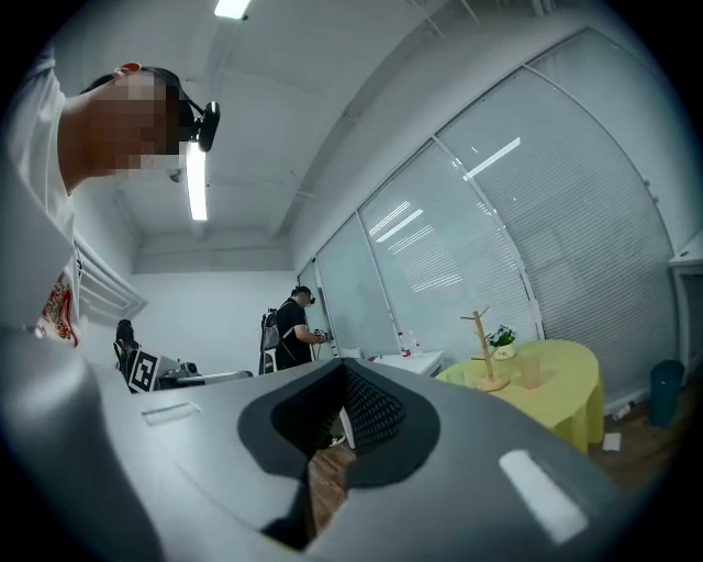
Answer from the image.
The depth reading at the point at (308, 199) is 2.65 meters.
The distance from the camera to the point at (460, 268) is 1.06 meters.
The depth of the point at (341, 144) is 2.04 meters.
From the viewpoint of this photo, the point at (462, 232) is 1.03 meters away.
